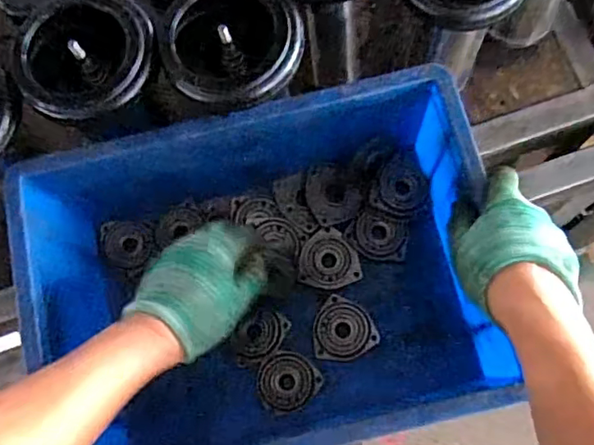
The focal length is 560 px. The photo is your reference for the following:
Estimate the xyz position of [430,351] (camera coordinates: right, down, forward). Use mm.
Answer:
(135, 131, 546)

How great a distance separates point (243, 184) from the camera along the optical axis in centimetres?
60.3

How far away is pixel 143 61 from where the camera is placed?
0.482 meters

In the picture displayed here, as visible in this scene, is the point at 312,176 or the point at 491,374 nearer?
the point at 491,374

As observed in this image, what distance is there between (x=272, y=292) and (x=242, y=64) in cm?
22.5

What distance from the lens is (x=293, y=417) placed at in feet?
1.783

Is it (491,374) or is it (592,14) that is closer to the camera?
(491,374)

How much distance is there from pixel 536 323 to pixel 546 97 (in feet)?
1.201

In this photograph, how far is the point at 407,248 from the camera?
58.2 cm

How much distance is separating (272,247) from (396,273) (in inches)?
5.24

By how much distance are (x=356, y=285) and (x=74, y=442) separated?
1.014 ft

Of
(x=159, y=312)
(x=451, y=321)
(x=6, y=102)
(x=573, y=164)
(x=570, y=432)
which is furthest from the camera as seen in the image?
(x=573, y=164)

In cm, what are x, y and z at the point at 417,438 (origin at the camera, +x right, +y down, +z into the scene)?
(28.0, 50.3, 124.6)

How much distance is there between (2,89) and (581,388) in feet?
1.630

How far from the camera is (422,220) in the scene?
1.914 ft

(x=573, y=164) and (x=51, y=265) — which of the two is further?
(x=573, y=164)

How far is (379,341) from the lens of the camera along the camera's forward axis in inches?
22.11

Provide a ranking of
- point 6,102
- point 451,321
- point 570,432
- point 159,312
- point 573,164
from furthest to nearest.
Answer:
point 573,164, point 451,321, point 6,102, point 159,312, point 570,432

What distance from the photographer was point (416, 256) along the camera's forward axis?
1.898 feet

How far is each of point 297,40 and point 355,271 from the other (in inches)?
9.38

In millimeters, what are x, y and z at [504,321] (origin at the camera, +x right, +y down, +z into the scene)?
(147, 71, 384)

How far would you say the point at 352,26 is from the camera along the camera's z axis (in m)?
0.580

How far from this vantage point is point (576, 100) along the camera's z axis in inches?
24.63
